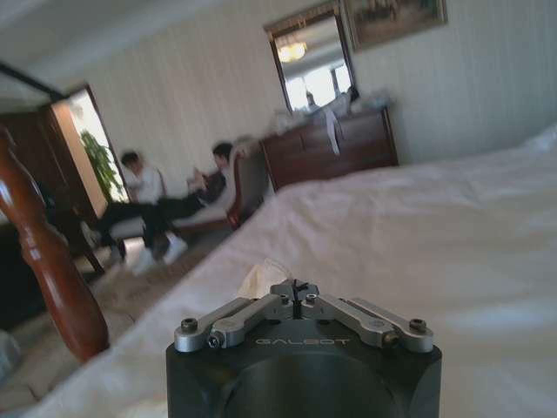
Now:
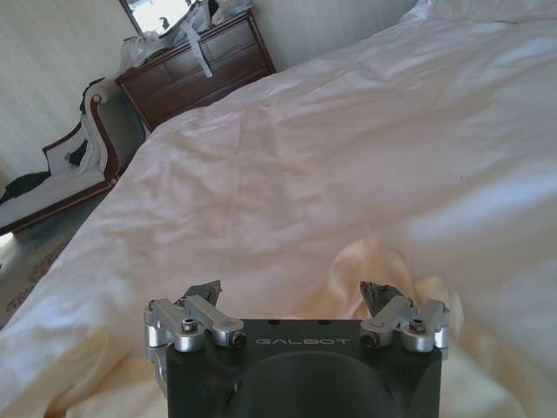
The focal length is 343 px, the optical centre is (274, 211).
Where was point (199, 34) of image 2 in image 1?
[337, 118]
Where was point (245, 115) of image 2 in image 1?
[356, 199]
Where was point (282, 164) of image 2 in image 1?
[371, 248]
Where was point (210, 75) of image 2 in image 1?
[336, 151]
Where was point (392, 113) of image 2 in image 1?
[470, 231]
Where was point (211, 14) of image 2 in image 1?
[351, 102]
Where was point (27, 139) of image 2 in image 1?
[179, 171]
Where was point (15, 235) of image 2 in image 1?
[145, 241]
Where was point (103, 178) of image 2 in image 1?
[224, 215]
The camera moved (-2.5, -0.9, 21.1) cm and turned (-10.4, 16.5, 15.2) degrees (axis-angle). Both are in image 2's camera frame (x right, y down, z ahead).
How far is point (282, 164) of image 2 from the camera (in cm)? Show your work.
In image 1: (371, 248)
Lens distortion: small
Corrected for the turn = (371, 248) rotated by (10.4, -16.5, -15.2) degrees = (269, 173)
Disparity in x = 269 - 282 = -13 px
Pixels from centre = 269 - 274 = -5 px
Depth = (focal length * move right - pixels from centre * move ahead) / disparity = (343 * (-2.5) - (-5) * 21.1) / (-13) = (-857.5 - (-105.5)) / (-13) = -752 / (-13) = 57.8 cm
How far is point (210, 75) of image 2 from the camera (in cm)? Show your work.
In image 1: (336, 151)
Lens distortion: small
Corrected for the turn = (336, 151) rotated by (10.4, -16.5, -15.2) degrees = (211, 83)
Disparity in y = 83 - 75 = 8 px, too small to triangulate
Depth by eye ≈ 258.9 cm
